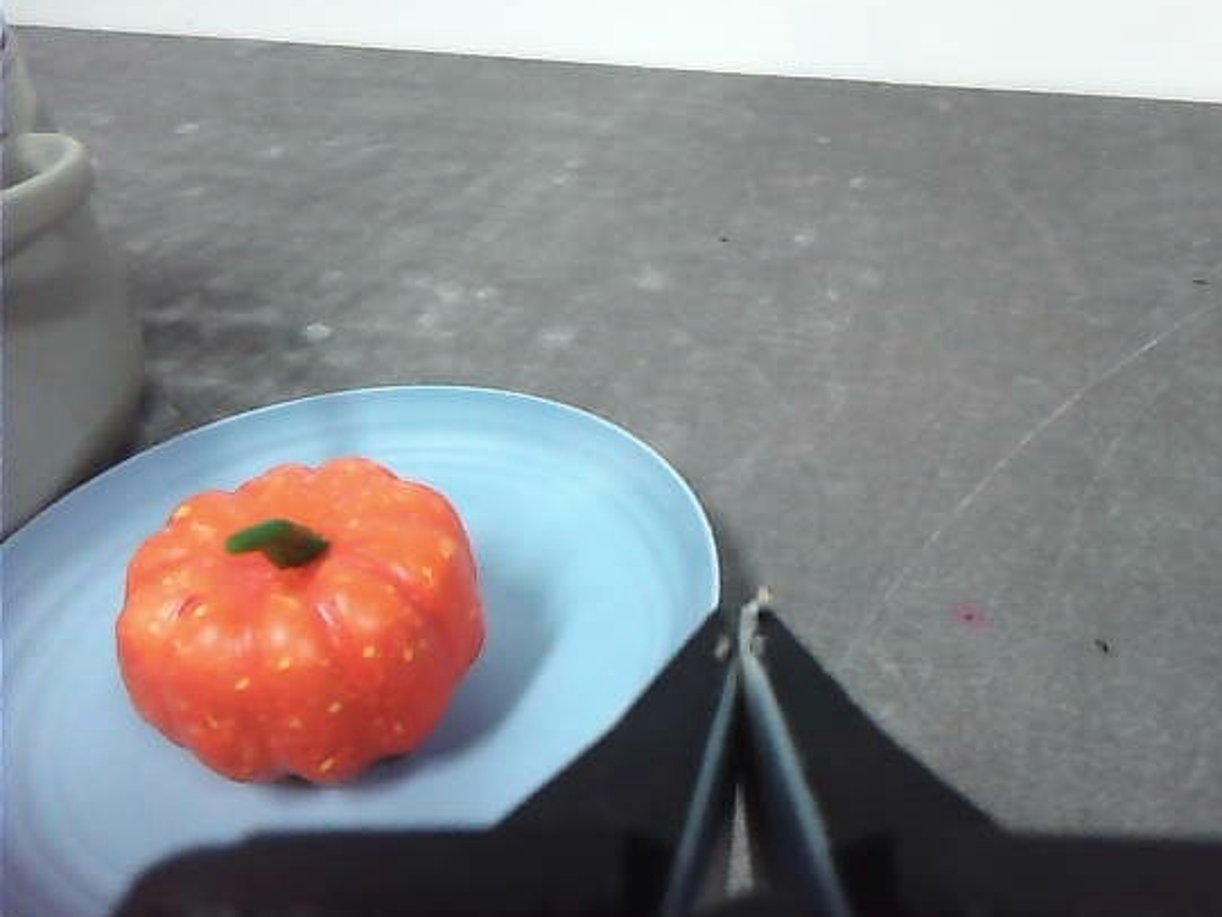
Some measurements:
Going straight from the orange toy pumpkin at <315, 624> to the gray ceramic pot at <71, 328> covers 14.0 cm.
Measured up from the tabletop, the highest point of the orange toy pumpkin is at 6.5 cm.
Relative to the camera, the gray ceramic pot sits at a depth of 29.0 cm.
